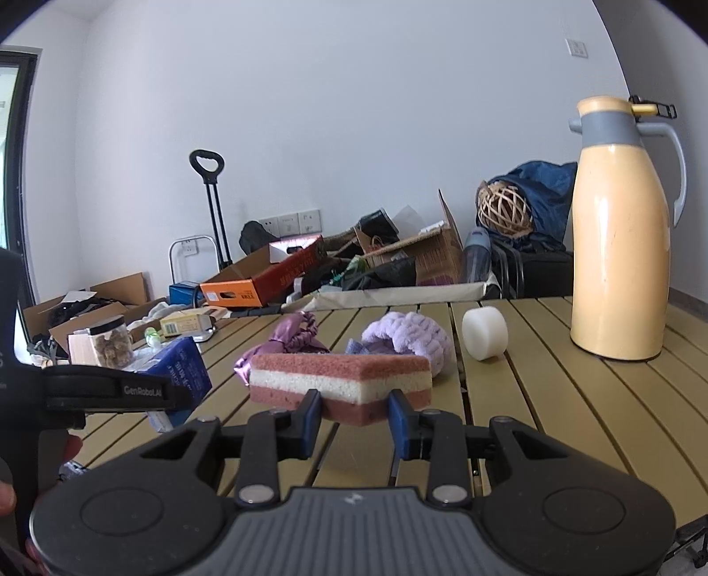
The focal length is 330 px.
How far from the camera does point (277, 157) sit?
1167mm

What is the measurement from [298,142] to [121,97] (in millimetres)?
1222

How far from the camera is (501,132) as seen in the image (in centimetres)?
97.1

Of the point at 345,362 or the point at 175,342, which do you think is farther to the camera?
the point at 175,342

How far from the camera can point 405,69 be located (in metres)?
0.967

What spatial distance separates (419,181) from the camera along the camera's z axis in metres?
1.093

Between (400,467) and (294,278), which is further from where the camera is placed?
(294,278)

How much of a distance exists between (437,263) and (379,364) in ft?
2.258

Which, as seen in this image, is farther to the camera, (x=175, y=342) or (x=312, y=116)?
(x=312, y=116)

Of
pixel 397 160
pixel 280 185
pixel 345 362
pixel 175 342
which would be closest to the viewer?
pixel 345 362

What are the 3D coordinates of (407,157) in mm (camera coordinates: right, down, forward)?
(187, -585, 1075)

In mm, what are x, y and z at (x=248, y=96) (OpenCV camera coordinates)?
(-448, -935, 1095)

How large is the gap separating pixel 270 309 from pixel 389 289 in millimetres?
299

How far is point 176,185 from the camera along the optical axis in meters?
1.276

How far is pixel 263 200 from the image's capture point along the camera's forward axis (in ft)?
4.037

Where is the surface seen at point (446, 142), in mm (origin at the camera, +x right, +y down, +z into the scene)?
(324, -636, 1027)

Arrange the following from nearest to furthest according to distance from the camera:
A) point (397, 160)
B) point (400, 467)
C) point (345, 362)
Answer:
point (345, 362), point (400, 467), point (397, 160)

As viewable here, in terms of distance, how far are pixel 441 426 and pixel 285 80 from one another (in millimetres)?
1418

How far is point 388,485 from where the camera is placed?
0.684 ft

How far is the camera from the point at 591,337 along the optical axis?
1.065ft

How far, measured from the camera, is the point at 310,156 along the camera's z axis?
1143 mm

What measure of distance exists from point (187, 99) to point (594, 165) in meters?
1.603

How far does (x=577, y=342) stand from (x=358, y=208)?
38.10 inches
